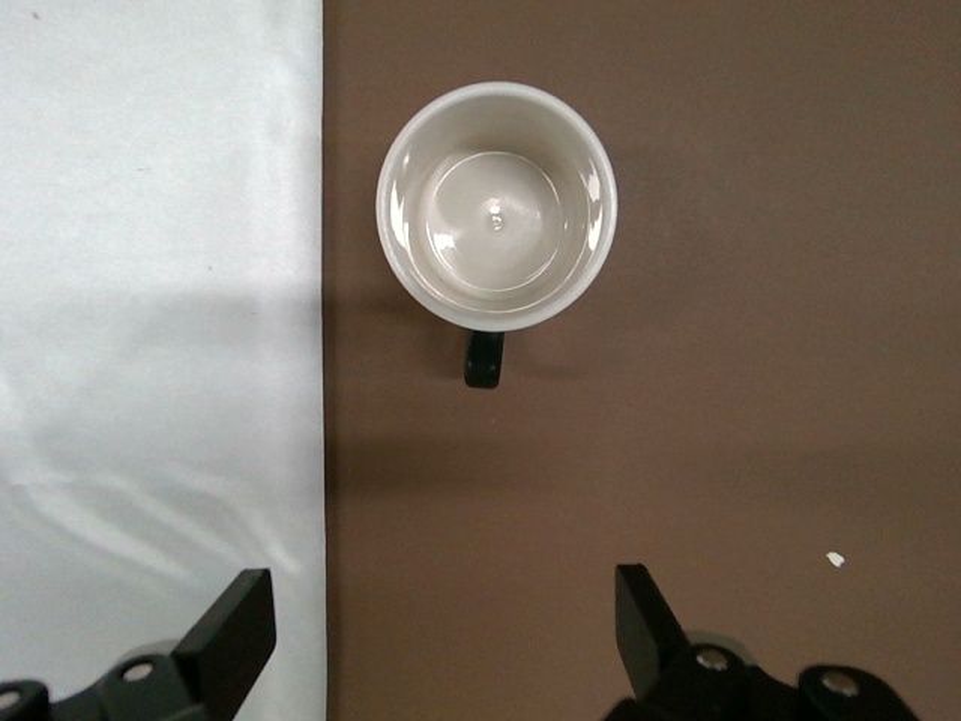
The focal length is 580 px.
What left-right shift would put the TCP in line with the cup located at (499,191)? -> Right 20 millimeters.
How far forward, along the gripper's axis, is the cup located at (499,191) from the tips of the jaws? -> 159 millimeters.
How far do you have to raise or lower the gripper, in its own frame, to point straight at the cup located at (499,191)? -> Up 133 millimeters.
